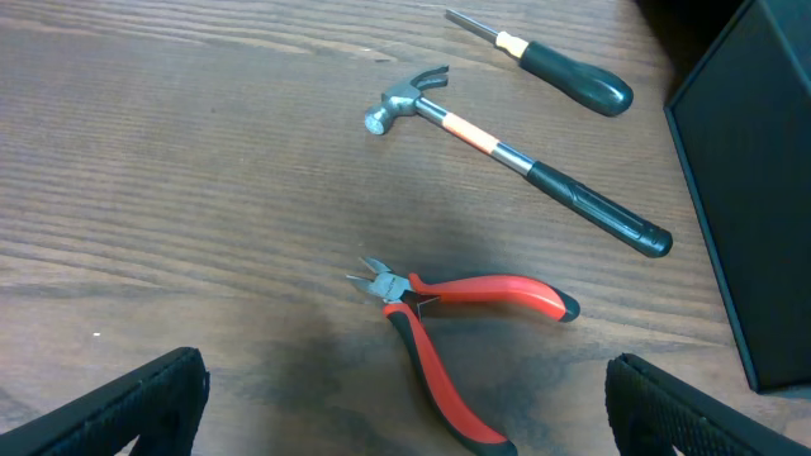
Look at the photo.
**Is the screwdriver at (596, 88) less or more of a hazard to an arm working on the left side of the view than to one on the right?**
less

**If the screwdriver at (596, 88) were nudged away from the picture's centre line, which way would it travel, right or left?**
right

